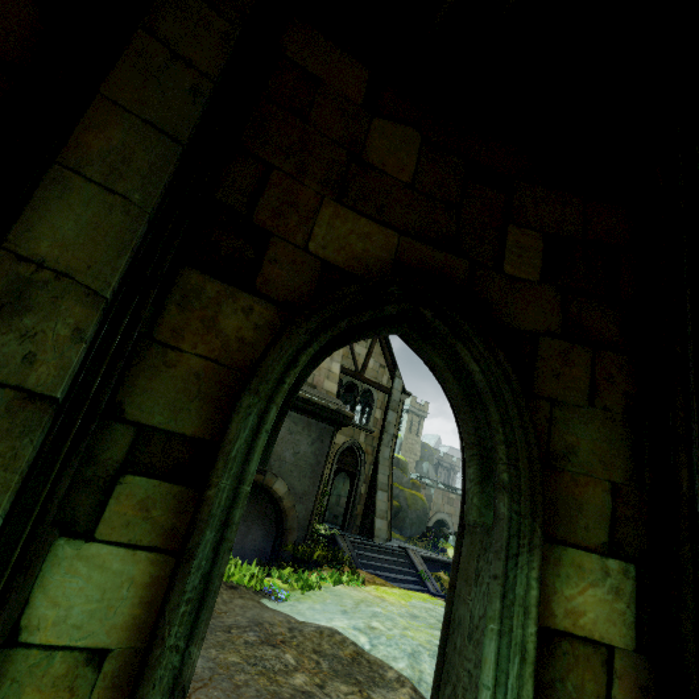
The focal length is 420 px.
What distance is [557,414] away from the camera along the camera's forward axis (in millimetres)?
2594

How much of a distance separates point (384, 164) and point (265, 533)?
12608mm

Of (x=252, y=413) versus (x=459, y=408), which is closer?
(x=252, y=413)

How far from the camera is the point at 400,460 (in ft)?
136

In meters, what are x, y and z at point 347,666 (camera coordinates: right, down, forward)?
(-0.04, 5.23, 7.24)

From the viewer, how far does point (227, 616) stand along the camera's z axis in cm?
800

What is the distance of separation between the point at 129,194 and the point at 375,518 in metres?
18.3

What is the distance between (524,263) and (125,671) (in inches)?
120

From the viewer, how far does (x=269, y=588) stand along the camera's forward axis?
10356 mm

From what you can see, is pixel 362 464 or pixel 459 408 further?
pixel 362 464

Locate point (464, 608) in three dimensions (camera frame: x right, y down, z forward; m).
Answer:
(0.68, 1.52, 2.59)

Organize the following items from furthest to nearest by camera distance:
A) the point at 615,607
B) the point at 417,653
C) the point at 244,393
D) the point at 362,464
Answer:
1. the point at 362,464
2. the point at 417,653
3. the point at 615,607
4. the point at 244,393

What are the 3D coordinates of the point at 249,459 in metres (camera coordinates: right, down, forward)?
(-0.49, 0.53, 2.07)

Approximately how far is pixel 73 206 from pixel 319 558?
13.1 meters

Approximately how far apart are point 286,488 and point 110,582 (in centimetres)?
1204

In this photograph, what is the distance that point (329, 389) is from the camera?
1520 centimetres

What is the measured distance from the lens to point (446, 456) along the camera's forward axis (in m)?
68.7

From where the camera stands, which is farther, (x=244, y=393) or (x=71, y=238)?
(x=244, y=393)

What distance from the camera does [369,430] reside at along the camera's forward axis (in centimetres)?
1930

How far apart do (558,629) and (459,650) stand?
1.94 ft

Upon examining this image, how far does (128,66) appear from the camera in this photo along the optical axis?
63.2 inches

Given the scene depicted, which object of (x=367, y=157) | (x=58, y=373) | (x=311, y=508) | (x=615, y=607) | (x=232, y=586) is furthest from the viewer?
(x=311, y=508)

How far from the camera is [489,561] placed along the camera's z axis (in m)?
2.44
